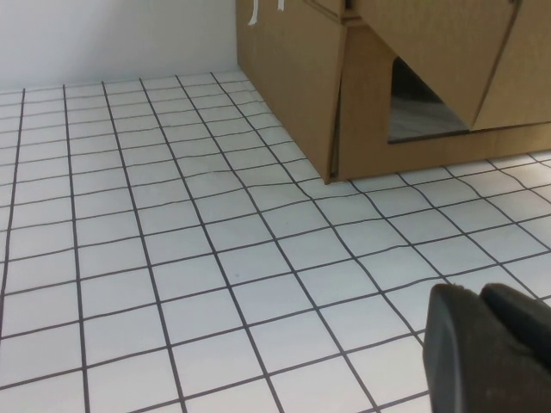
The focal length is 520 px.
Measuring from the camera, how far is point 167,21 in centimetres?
69.1

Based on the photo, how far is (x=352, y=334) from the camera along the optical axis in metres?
0.334

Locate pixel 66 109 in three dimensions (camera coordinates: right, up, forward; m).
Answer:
(-0.241, 0.123, 0.623)

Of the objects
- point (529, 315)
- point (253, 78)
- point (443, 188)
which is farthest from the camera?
point (253, 78)

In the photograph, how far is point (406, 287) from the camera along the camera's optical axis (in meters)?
0.372

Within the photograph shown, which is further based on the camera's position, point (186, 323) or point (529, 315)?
point (186, 323)

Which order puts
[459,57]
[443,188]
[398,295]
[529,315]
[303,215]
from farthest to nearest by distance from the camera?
[443,188] → [303,215] → [398,295] → [459,57] → [529,315]

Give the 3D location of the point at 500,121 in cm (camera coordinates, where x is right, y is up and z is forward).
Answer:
(12.6, 5.0, 28.8)

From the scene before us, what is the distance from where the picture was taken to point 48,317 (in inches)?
13.45

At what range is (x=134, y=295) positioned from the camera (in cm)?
35.9

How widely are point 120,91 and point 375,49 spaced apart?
37.6 centimetres

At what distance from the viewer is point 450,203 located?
465mm

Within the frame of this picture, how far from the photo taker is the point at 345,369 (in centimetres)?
31.0

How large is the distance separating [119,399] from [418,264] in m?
0.230

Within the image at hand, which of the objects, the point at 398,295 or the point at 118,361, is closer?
the point at 118,361

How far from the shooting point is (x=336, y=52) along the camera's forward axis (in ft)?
1.386

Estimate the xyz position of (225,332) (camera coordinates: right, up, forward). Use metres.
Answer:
(-0.028, -0.076, 0.332)

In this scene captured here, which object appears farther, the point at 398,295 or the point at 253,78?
the point at 253,78

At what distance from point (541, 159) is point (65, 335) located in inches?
18.64

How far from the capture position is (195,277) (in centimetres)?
37.6

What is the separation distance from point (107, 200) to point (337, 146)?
209 mm

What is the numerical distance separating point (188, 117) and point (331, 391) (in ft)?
1.318

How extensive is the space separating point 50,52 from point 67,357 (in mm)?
486
